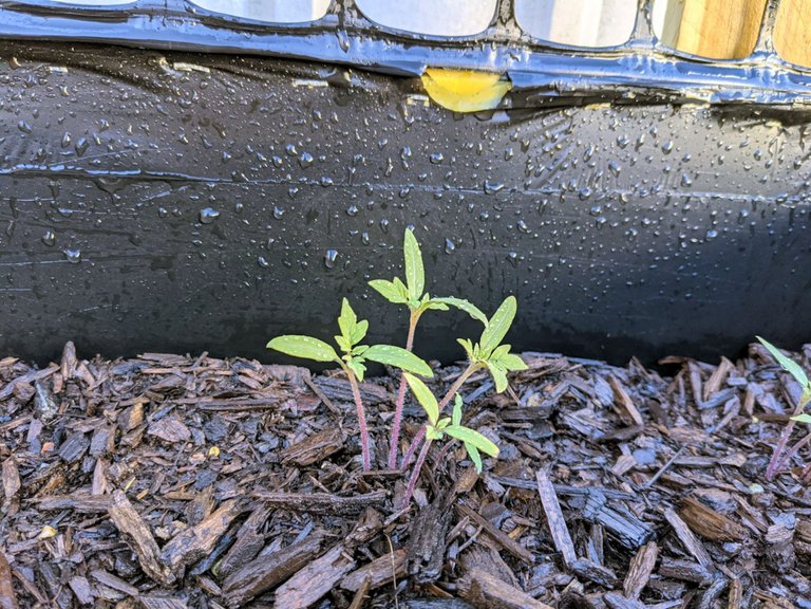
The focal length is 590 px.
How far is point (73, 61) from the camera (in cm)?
20.8
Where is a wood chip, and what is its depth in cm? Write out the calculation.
Location: (322, 502)
Edges: (253, 496), (384, 502)
Size in pixels = sqrt((384 - 253)^2 + (502 - 496)^2) = 131 px
Real size: about 4.0 cm
Distance = focal length * real size / size in pixels = 590 * 4.0 / 131 = 18.0 cm
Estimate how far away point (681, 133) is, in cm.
26.1
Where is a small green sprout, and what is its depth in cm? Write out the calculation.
Location: (415, 313)
Edges: (394, 467), (413, 233)
Size in pixels = sqrt((413 - 394)^2 + (467 - 233)^2) = 235 px
Real size: about 7.0 cm
Distance = focal length * real size / size in pixels = 590 * 7.0 / 235 = 17.6 cm
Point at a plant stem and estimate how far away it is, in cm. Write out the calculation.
Location: (401, 395)
Edges: (391, 467), (414, 311)
Size in pixels = sqrt((414 - 391)^2 + (467 - 311)^2) = 158 px
Real size: about 5.0 cm
Distance = focal length * real size / size in pixels = 590 * 5.0 / 158 = 18.7 cm
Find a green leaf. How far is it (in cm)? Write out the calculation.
Location: (414, 266)
Edges: (410, 229), (417, 299)
Size in pixels = sqrt((417 - 410)^2 + (299 - 229)^2) = 70 px
Real size: about 2.1 cm
Distance = focal length * real size / size in pixels = 590 * 2.1 / 70 = 17.7 cm
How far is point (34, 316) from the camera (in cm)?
23.7
